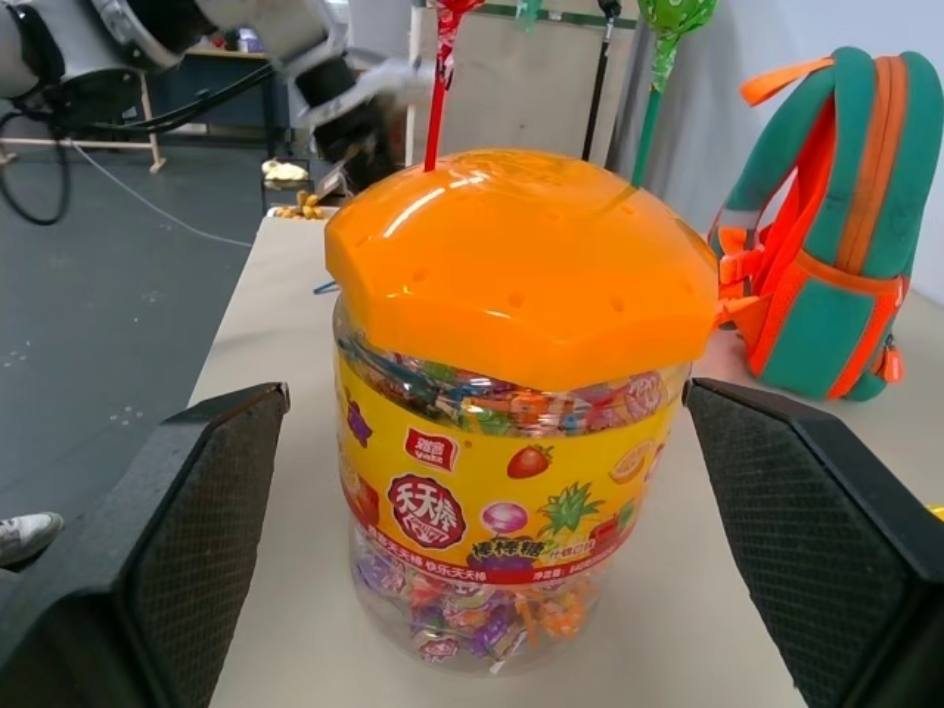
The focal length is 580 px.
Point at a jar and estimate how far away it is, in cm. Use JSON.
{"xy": [509, 429], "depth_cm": 15.9}
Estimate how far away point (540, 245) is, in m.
0.158
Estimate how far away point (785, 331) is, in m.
0.423
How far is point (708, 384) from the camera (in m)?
0.098
